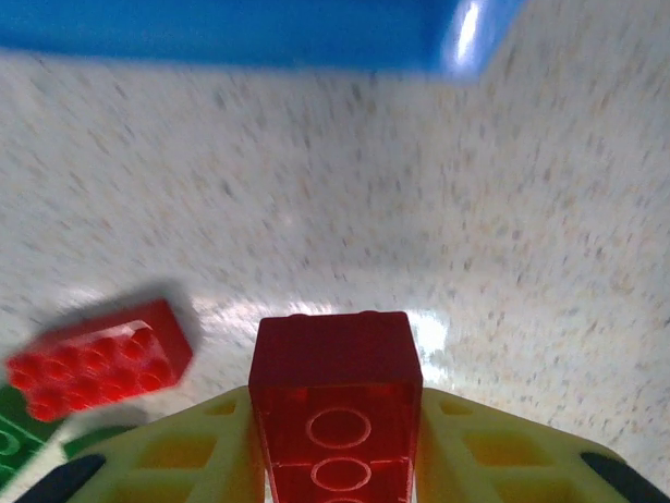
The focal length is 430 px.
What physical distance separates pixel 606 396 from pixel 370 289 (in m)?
0.123

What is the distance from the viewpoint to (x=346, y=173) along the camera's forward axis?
0.520 feet

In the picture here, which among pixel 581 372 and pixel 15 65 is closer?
pixel 15 65

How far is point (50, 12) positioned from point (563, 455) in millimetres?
128

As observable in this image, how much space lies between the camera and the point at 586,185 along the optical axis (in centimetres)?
16.0

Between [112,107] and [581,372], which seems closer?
[112,107]

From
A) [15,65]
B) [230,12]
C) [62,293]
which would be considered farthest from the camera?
[62,293]

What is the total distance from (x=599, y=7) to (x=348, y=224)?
4.37 inches

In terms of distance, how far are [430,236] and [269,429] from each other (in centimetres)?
10.7

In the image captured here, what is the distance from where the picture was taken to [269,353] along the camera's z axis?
0.087m

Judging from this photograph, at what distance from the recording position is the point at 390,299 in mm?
177

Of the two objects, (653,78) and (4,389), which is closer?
(653,78)

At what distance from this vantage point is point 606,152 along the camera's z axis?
0.512 ft

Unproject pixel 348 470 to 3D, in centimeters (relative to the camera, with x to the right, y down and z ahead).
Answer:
(0.3, 4.5, 8.7)

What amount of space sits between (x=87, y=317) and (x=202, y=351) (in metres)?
0.050

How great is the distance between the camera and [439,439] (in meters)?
0.068

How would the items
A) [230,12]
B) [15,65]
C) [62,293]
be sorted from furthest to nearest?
[62,293] > [15,65] > [230,12]

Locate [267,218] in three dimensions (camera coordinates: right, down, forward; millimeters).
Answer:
(-26, -13, 164)

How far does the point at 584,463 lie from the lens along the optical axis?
6.0 cm

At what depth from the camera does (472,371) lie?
190mm

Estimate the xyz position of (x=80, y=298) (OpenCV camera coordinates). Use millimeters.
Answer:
(-107, 20, 176)

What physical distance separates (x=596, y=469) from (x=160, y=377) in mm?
150

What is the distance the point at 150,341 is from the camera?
0.162m
